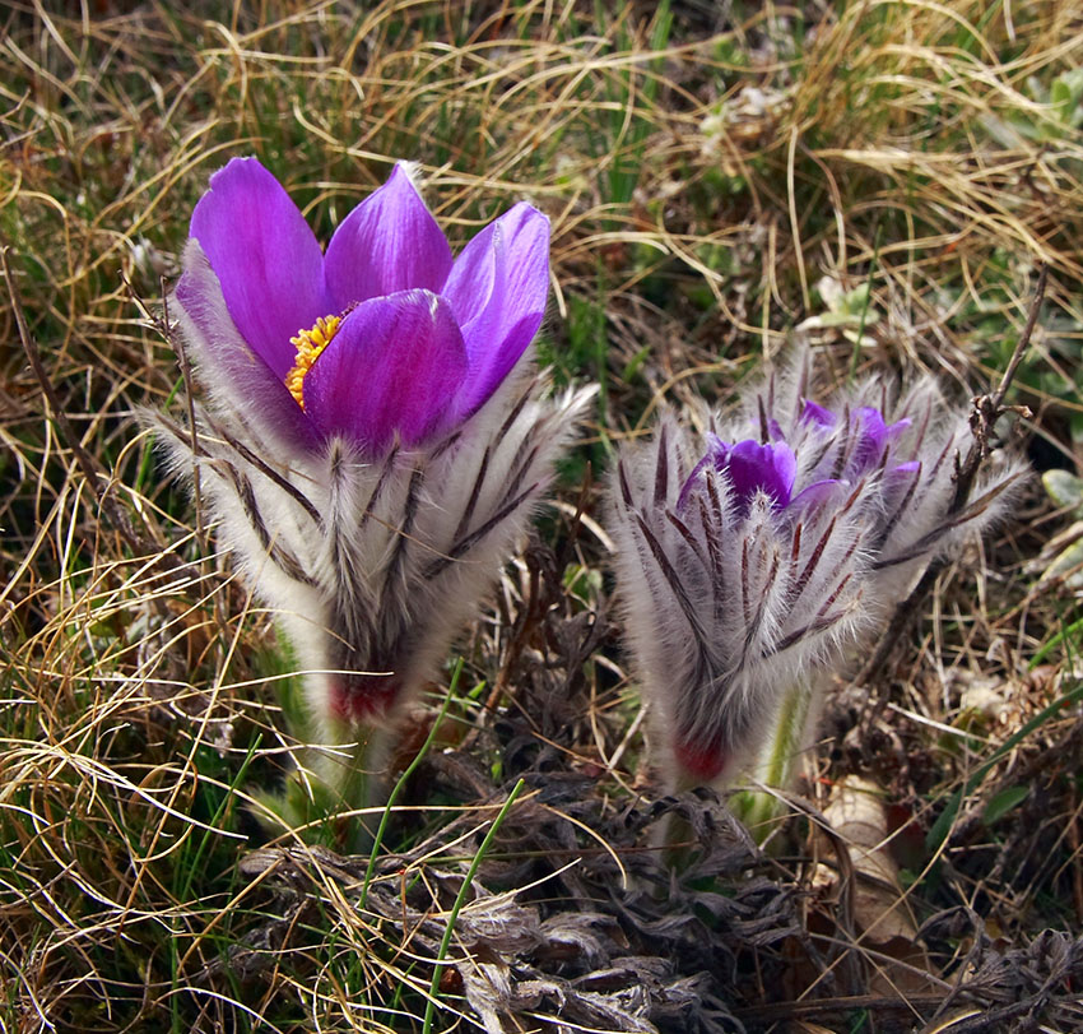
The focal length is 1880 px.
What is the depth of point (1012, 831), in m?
0.366
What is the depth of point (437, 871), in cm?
31.2
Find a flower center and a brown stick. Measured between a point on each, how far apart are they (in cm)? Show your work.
Flower center: pixel (308, 353), depth: about 29.1 cm
Brown stick: pixel (965, 483), depth: about 31.9 cm
Difference in the image plane: about 10.9 cm
Depth difference = 31.9 - 29.1 = 2.8 cm
Straight-line distance = sqrt(difference in the image plane^2 + depth difference^2) = sqrt(10.9^2 + 2.8^2) = 11.3 cm
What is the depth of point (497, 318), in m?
0.287
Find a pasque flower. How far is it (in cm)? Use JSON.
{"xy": [363, 423], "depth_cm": 27.7}
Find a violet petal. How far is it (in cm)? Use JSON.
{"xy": [260, 258], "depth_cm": 29.7}
